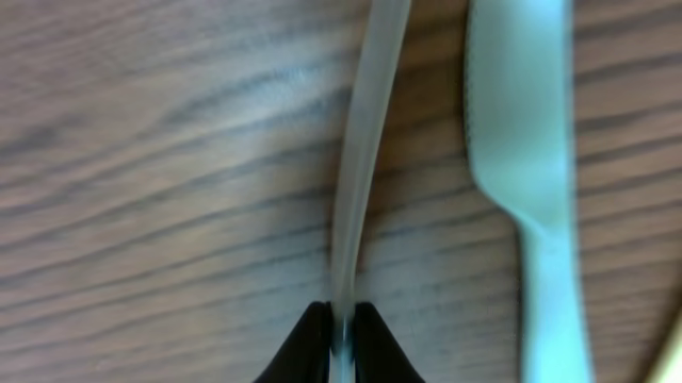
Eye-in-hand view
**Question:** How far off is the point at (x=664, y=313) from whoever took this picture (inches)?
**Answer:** That's 4 in.

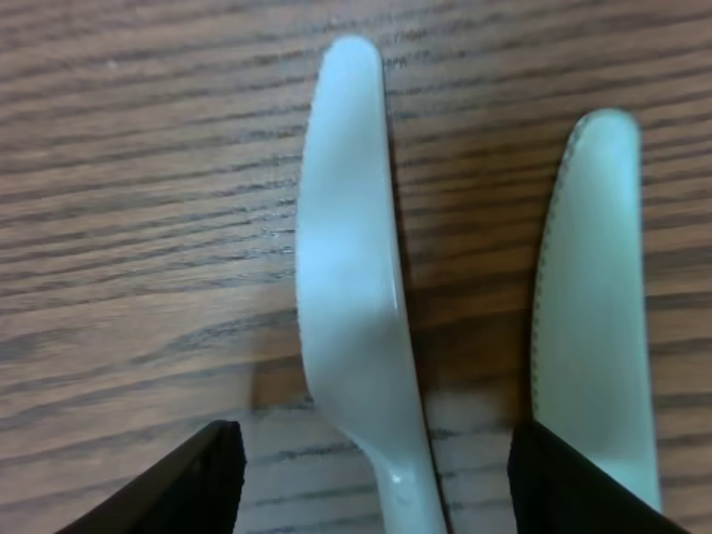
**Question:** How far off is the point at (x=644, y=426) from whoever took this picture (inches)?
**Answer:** That's 4 in.

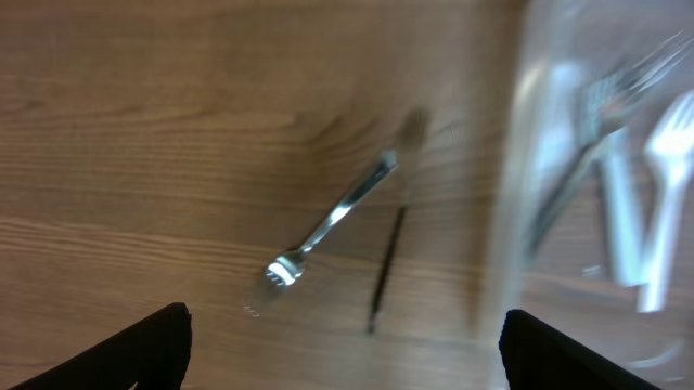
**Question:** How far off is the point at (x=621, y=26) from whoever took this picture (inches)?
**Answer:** That's 10 in.

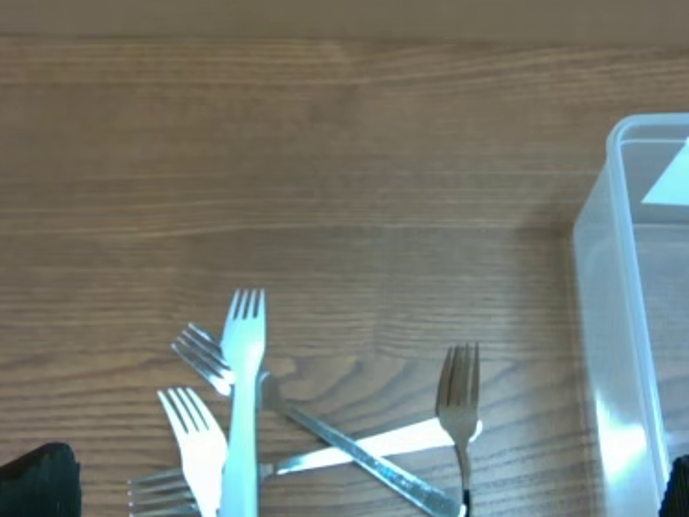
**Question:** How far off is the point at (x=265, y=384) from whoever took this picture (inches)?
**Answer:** That's 14 in.

